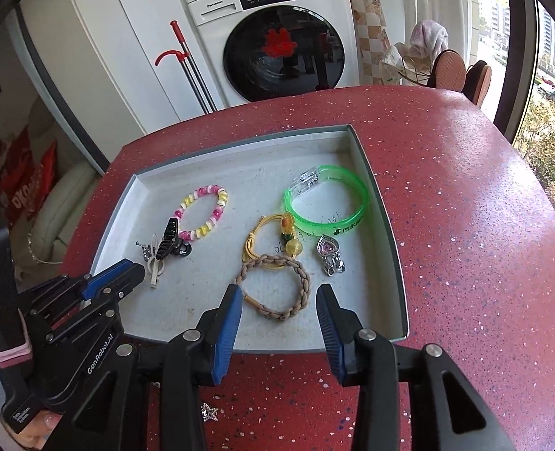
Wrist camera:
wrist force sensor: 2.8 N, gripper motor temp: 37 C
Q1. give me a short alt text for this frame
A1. A black gripper reaches toward a shallow tray of bracelets and small charms, with a front-loading washer behind.

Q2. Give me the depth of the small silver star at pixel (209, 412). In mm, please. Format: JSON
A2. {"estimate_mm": 126}

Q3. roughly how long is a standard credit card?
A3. about 8.6 cm

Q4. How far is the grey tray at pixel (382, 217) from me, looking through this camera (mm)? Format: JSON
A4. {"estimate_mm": 156}

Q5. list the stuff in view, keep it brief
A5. bracelets, charms, tray, table, washing machine, chairs, gripper

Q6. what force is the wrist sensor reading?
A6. The wrist force sensor reads 2.8 N.

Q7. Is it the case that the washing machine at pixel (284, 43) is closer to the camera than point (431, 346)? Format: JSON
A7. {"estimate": false}

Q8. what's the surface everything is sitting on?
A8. It's a red speckled tabletop.

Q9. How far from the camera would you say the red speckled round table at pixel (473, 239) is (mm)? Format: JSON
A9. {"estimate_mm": 155}

